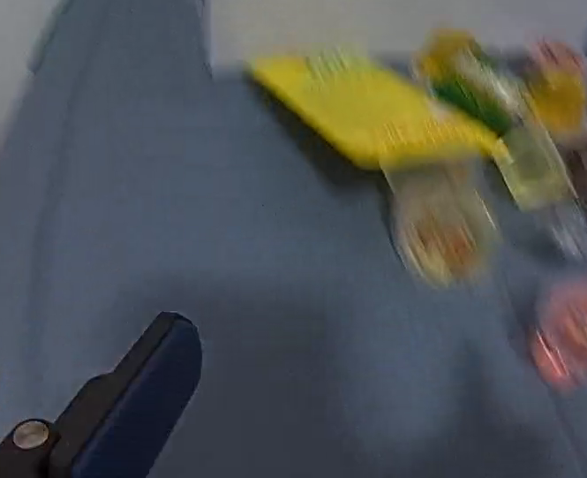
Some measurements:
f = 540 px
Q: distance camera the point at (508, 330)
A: Roughly 220 millimeters.
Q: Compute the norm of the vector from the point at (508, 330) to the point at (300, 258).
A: roughly 95 millimeters
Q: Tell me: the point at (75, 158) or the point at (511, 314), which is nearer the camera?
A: The point at (511, 314), I think.
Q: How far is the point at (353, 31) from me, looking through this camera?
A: The depth is 303 millimeters.
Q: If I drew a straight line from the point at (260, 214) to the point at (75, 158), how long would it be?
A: roughly 101 millimeters
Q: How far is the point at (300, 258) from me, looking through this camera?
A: Close to 236 millimeters.
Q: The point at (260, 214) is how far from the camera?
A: Roughly 249 millimeters from the viewpoint.
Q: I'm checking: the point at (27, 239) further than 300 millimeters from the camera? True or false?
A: false
